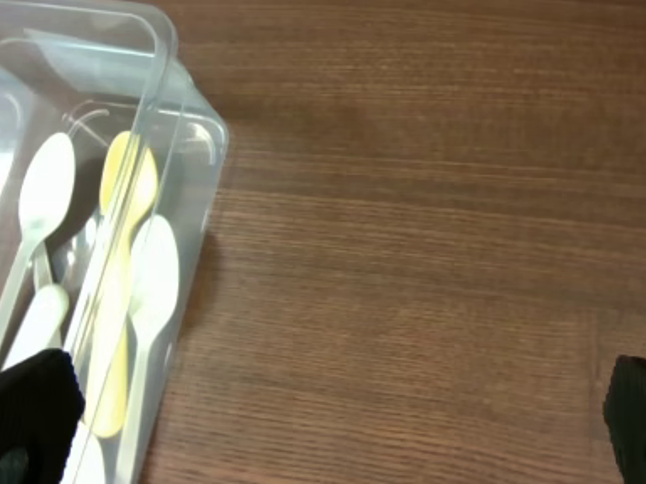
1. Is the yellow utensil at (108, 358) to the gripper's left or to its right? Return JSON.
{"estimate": "left"}
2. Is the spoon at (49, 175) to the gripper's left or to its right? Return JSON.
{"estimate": "left"}
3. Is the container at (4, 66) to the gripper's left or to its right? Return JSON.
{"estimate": "left"}
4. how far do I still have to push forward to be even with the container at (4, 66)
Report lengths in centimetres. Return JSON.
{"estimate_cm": 21.7}
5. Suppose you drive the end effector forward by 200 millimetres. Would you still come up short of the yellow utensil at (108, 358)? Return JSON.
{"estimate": false}
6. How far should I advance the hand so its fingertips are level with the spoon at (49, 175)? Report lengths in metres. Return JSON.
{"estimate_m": 0.203}
